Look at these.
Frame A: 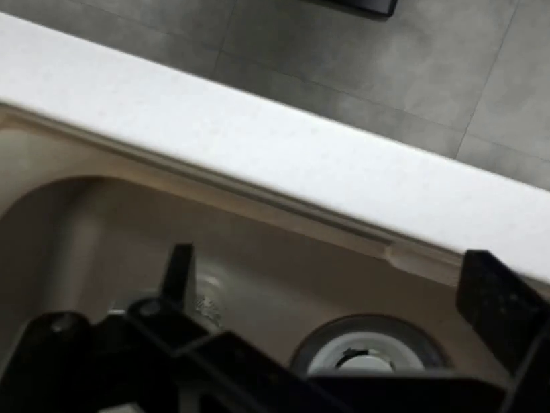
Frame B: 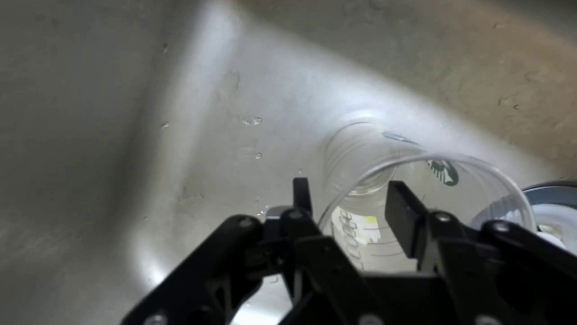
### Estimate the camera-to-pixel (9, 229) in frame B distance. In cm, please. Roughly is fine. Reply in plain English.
Roughly 15 centimeters from the viewpoint.

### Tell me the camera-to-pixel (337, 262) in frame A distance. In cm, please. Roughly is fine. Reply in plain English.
The camera is 54 centimeters from pixel (337, 262) in frame A.

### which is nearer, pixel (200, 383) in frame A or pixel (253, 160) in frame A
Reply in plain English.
pixel (200, 383) in frame A

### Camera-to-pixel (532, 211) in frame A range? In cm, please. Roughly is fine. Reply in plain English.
It's 33 centimeters away.

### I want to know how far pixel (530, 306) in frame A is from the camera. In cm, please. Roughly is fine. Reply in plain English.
13 centimeters or so.

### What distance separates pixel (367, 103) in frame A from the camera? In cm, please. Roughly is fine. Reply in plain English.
117 centimeters, roughly.

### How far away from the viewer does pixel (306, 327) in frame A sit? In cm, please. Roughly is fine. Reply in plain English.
That's 56 centimeters.

